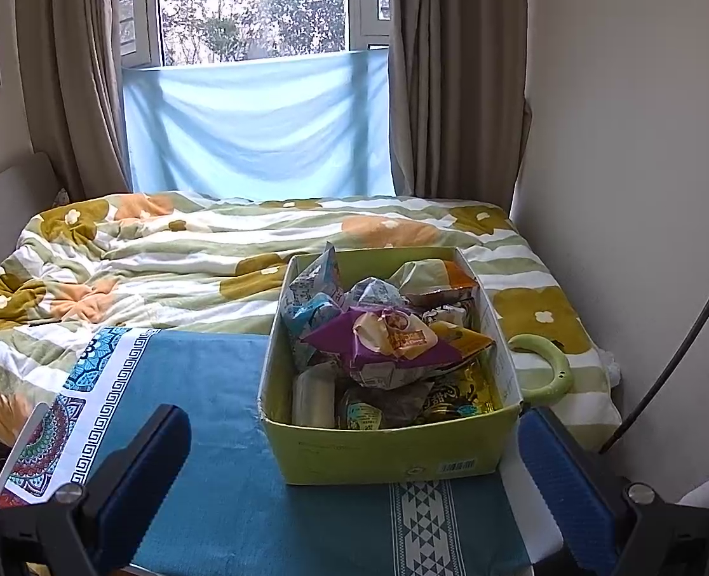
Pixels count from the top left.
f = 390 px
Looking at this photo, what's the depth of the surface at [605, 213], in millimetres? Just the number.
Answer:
930
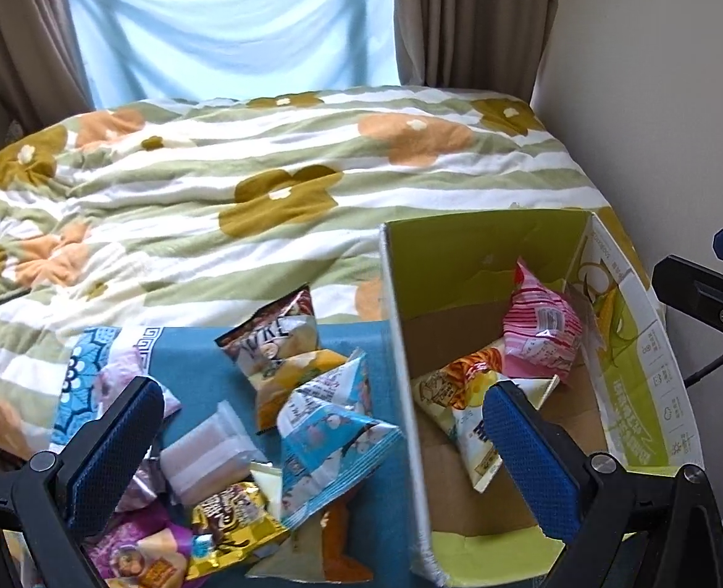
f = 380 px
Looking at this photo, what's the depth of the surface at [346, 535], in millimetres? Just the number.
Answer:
312
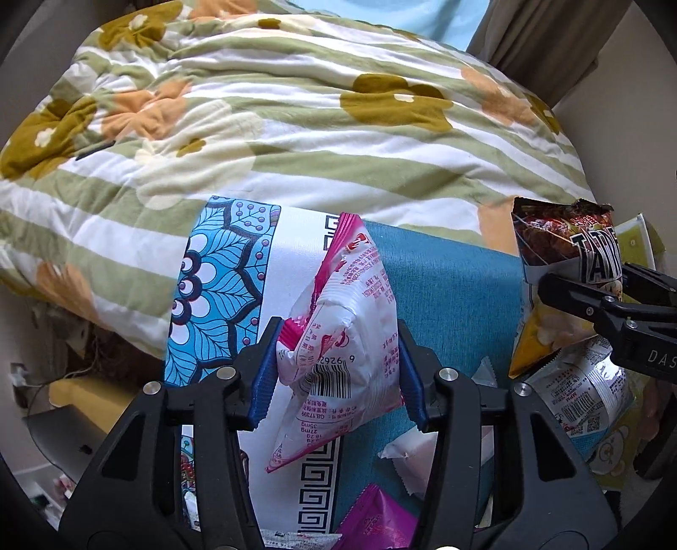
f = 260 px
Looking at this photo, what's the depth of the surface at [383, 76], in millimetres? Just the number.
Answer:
552
